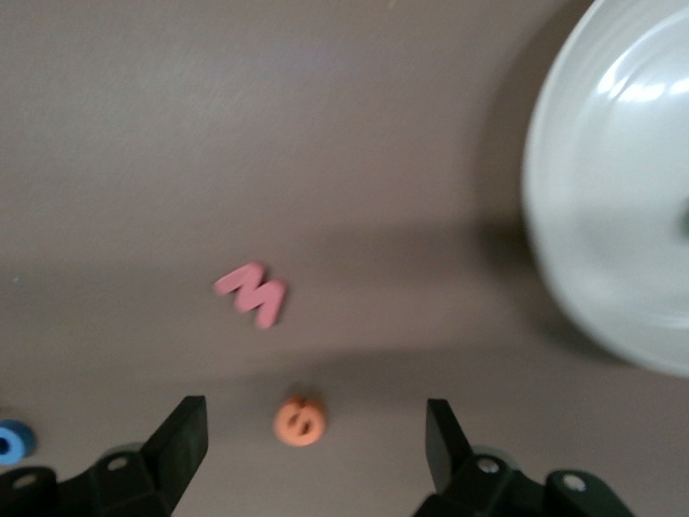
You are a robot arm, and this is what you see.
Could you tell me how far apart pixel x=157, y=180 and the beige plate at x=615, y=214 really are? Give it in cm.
22.6

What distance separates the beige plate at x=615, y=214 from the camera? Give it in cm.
20.0

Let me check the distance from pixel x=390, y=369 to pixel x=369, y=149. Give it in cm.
11.7

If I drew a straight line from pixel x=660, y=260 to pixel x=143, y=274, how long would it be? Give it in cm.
26.4

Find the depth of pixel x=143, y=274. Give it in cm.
22.1

